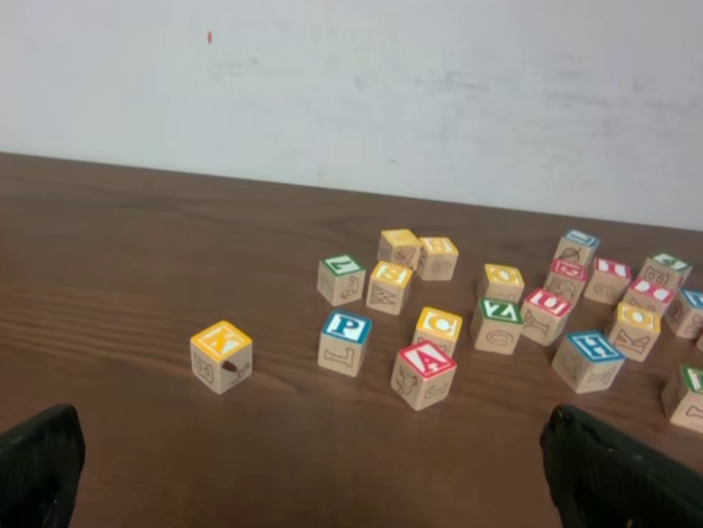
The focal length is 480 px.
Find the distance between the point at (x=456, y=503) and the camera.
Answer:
26.4 centimeters
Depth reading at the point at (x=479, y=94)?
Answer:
55.7 centimeters
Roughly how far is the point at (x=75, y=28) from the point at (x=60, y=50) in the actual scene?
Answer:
3.5 centimeters
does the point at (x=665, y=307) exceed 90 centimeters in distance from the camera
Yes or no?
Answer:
No
